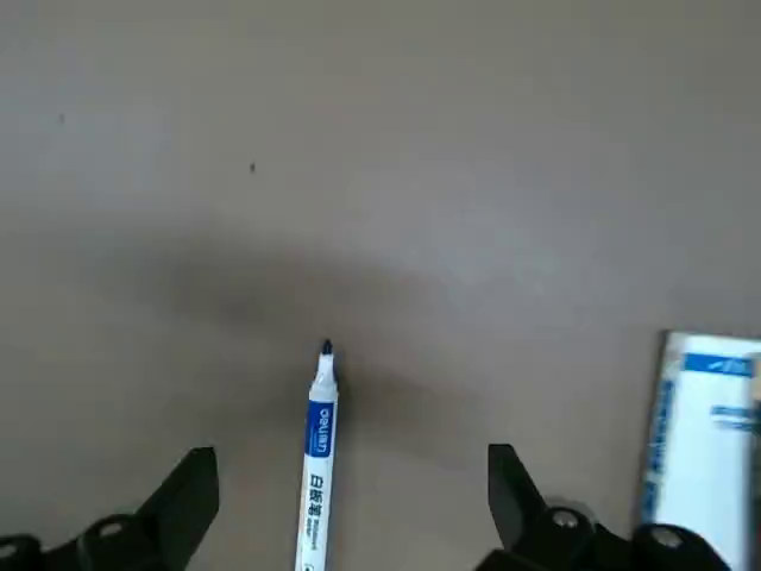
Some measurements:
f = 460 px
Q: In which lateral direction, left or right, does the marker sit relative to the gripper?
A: left
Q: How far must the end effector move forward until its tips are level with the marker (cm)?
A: about 6.9 cm
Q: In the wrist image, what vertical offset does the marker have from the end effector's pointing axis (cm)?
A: down 4.3 cm
